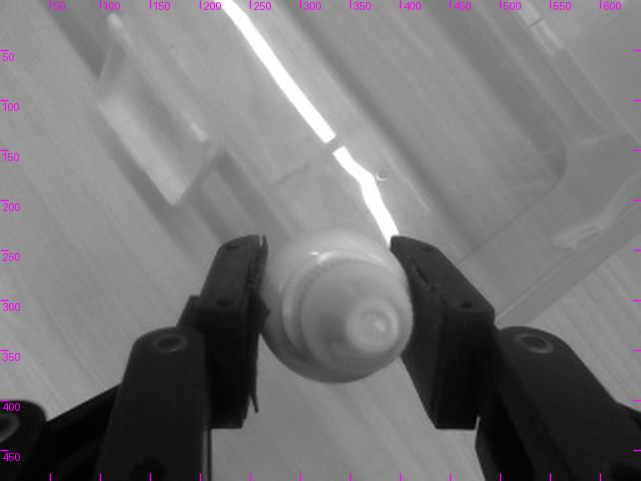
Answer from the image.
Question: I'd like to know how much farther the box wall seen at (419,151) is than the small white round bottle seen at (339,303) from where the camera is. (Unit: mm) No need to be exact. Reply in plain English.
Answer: About 197 mm.

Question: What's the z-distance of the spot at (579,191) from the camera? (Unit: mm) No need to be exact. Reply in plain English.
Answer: I'd estimate 286 mm.

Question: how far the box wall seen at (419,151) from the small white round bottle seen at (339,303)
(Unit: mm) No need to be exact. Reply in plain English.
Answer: Roughly 216 mm in a straight line.

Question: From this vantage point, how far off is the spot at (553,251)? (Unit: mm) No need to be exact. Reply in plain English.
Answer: Looks like 282 mm.

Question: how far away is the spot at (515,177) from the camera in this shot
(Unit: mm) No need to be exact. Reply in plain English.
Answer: Looks like 281 mm.

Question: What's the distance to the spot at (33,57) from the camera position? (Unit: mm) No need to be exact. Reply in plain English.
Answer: Roughly 248 mm from the viewpoint.

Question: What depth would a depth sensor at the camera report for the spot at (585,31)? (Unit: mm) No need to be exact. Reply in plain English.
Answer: Approximately 291 mm.

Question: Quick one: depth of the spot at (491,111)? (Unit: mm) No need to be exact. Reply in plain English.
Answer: 281 mm, roughly.

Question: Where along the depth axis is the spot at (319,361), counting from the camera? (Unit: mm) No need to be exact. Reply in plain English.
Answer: The spot at (319,361) sits about 80 mm away.

